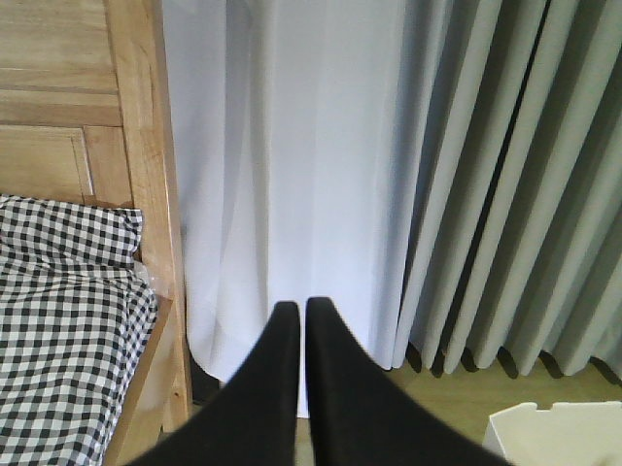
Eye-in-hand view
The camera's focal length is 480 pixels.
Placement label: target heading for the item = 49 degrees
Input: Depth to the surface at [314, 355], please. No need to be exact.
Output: 97 mm.
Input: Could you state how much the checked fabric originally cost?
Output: The photo does not show what the checked fabric cost, so I cannot tell.
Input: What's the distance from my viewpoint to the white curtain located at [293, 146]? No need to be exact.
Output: 873 mm.
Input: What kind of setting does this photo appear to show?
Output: It appears to show an indoor room, possibly a bedroom.
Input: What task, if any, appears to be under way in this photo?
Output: No clear task is evident
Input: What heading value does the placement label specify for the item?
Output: The placement label specifies a heading of 49 degrees.
